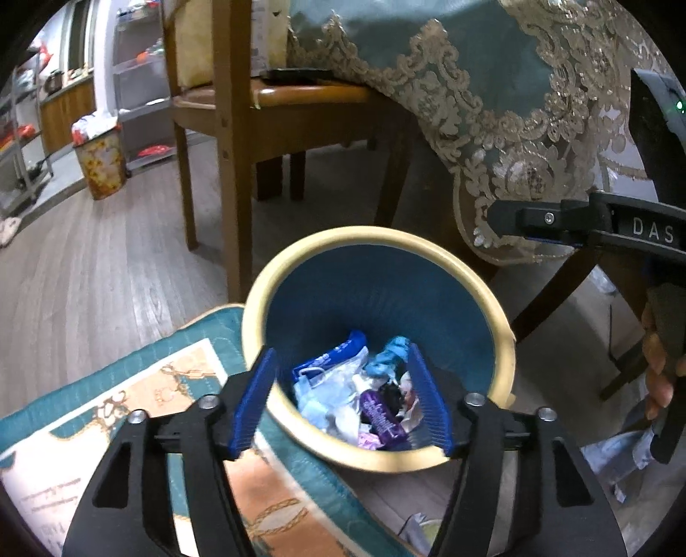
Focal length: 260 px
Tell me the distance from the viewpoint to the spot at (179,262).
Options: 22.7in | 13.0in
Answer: 22.7in
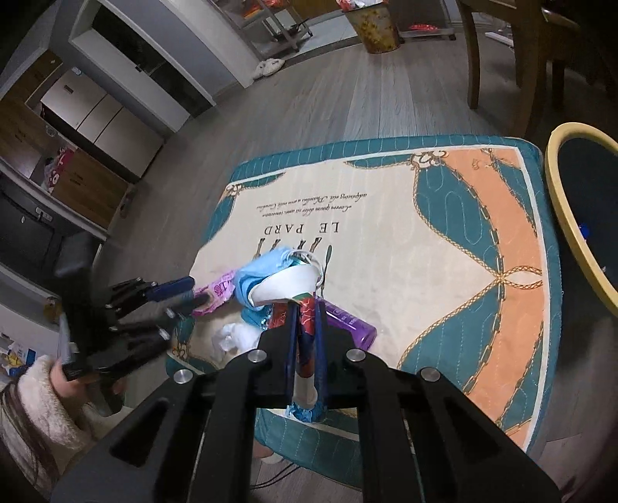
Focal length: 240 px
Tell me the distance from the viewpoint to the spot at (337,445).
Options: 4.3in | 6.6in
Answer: 6.6in
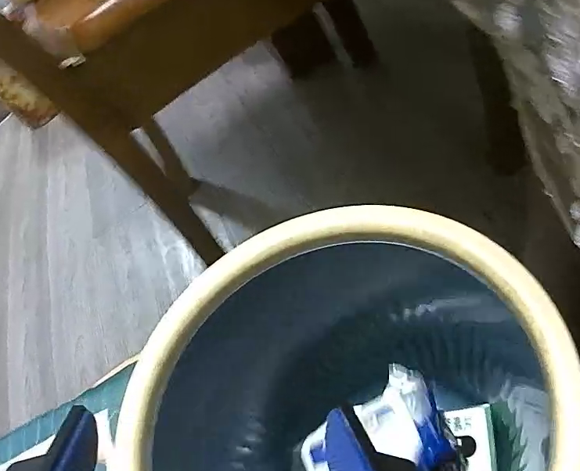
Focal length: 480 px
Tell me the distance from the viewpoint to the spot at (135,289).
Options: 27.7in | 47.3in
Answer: 27.7in
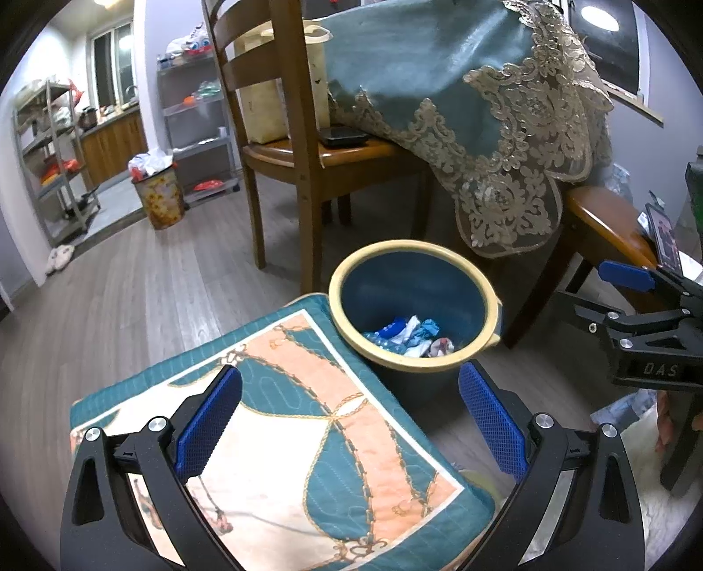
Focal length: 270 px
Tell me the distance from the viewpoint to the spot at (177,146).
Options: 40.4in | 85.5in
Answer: 40.4in
